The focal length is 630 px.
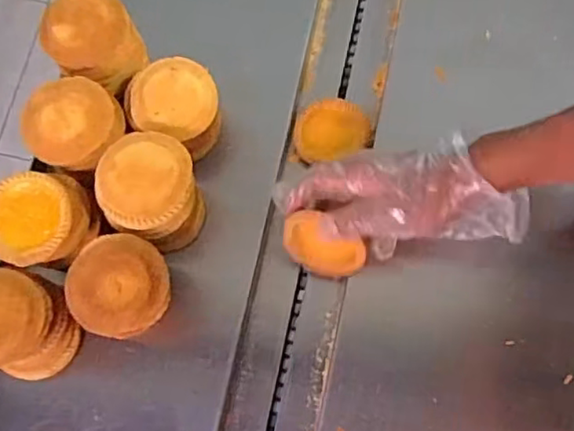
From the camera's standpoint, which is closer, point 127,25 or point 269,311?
point 127,25

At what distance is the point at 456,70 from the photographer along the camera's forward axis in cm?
58.4

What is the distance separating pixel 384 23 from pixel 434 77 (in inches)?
3.21

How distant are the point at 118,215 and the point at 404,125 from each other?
0.28 metres

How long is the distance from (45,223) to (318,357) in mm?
249

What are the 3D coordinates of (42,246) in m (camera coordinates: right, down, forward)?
(-0.183, 0.023, 0.470)

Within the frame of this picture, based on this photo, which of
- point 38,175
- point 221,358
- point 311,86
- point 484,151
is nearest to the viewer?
point 484,151

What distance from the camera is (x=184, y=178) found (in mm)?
479

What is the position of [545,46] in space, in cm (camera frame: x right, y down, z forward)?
(23.9, -15.6, 57.7)

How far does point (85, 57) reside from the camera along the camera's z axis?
19.97 inches

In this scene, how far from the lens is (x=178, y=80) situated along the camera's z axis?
1.686 feet

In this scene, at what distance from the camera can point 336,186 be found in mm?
484

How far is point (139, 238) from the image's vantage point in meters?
0.47

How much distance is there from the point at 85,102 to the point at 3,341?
0.19m

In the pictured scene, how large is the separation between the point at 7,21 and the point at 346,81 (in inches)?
47.22

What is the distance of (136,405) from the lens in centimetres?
51.3

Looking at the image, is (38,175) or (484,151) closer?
(484,151)

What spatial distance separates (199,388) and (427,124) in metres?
0.32

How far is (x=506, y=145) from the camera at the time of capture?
43.8cm

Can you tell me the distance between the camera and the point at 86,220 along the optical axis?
49.3 cm

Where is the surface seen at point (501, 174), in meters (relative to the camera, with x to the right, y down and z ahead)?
(0.150, -0.029, 0.437)

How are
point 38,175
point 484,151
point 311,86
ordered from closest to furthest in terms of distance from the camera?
point 484,151
point 38,175
point 311,86

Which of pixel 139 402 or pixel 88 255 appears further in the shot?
pixel 139 402
